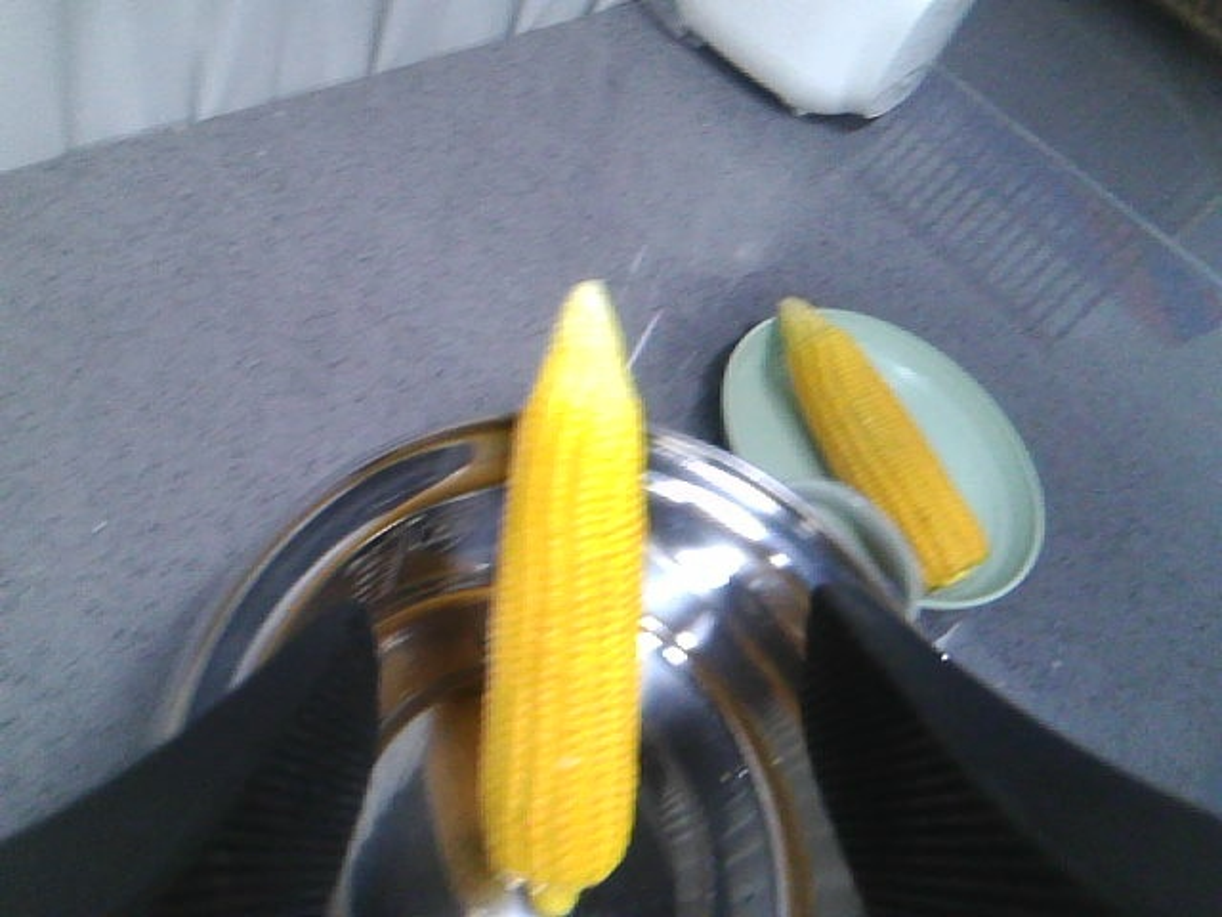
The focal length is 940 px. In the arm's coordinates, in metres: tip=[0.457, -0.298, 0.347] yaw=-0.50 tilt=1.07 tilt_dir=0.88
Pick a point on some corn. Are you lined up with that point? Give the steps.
Corn: at (871, 444)
Where the gripper would land, going straight down: below the picture
Error right in the picture ≈ 0.244 m
Error up in the picture ≈ 0.251 m
Picture right, in the arm's axes = (cos(yaw), sin(yaw)) = (cos(-0.50), sin(-0.50)) = (0.878, -0.479)
Picture up, in the arm's axes = (-sin(yaw), cos(yaw)) = (0.479, 0.878)
Move = error right × picture right + error up × picture up = 0.244 × (0.878, -0.479) + 0.251 × (0.479, 0.878) = (0.334, 0.104) m
New position = tip + move = (0.457, -0.298) + (0.334, 0.104) = (0.791, -0.194) m
Length of the move = √(0.334² + 0.104²) = 0.350 m
Lined up (within 0.02 m)? 0.350 ≥ 0.02, so no
